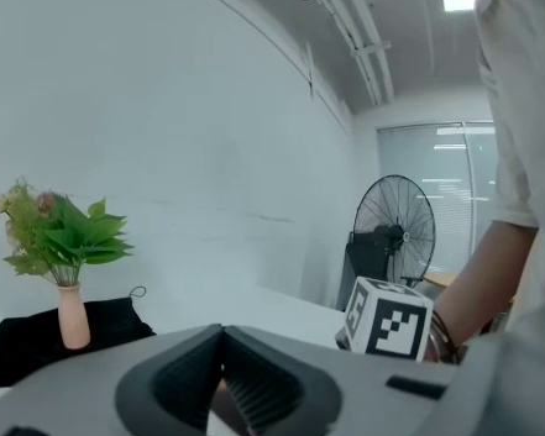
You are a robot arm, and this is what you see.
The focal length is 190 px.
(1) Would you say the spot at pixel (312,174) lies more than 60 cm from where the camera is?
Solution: yes
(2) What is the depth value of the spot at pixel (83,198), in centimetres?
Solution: 29.4 cm
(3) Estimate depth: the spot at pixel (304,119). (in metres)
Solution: 1.212 m
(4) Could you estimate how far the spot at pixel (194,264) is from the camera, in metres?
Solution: 0.555 m
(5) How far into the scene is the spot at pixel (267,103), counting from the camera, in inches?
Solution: 34.7 in
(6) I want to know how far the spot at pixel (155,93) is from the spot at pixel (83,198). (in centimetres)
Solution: 37.4 cm
